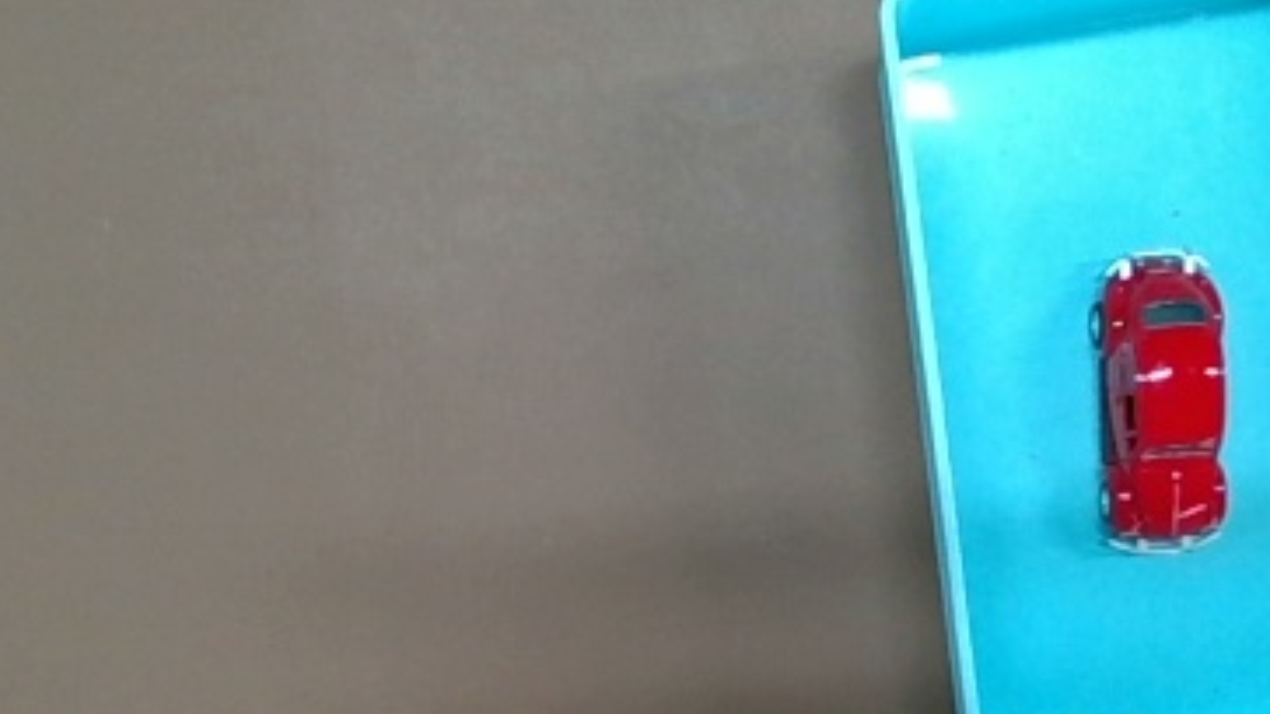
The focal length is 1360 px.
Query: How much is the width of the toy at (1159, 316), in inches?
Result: About 1.8 in, judging by the image.
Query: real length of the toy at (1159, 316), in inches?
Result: Approximately 4.5 in.
